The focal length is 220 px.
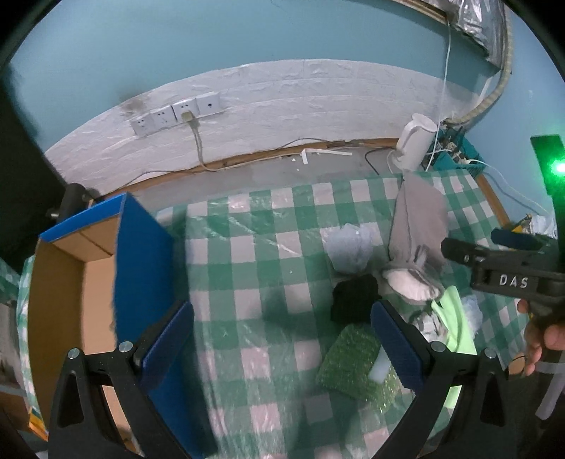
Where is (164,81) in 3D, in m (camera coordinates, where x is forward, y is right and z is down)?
(0.475, -0.368, -0.494)

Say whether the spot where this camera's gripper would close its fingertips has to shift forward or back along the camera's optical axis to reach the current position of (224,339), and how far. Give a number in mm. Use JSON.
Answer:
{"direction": "forward", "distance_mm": 87}

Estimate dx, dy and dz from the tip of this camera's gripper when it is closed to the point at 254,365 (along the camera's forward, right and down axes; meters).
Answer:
(0.079, -0.030, 0.107)

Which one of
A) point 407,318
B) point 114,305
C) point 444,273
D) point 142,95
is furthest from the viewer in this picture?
point 142,95

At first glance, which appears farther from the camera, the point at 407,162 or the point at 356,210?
the point at 407,162

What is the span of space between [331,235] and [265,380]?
19.4 cm

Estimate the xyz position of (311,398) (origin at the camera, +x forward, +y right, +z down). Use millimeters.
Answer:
(194, 35, 181)

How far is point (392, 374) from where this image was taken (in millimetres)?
195

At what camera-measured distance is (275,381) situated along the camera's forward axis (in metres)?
0.204

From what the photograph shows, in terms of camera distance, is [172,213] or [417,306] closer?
[417,306]

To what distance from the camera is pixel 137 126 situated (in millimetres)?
578

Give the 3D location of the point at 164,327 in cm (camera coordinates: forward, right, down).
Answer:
(7.6, -4.9, 3.8)

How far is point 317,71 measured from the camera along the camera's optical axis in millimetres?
566

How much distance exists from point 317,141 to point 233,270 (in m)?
0.778

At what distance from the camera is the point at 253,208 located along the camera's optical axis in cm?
29.4

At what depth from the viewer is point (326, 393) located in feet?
0.646

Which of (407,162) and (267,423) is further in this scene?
(407,162)

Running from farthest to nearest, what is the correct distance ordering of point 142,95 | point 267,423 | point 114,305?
point 142,95
point 267,423
point 114,305

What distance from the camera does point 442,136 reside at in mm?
811

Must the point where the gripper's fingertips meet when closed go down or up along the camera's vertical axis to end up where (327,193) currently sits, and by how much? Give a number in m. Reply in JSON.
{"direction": "up", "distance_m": 0.100}

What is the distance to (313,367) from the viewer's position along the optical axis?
214mm

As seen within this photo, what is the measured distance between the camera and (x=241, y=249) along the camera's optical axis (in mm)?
273

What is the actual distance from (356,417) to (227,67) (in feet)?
2.767

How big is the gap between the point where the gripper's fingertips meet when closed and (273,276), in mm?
133

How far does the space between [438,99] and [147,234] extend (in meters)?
1.195

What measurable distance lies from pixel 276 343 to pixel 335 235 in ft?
0.482

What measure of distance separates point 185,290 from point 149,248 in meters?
0.067
